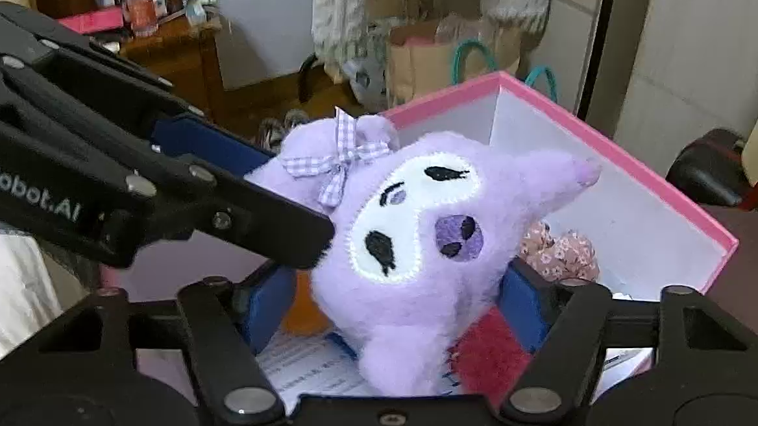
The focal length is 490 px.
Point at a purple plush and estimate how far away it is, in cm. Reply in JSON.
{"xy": [429, 219], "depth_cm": 13.2}
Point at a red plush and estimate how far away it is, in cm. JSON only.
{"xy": [487, 359], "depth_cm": 22.4}
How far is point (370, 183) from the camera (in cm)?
14.2
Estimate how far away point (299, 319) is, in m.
0.279
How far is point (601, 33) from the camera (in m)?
0.702
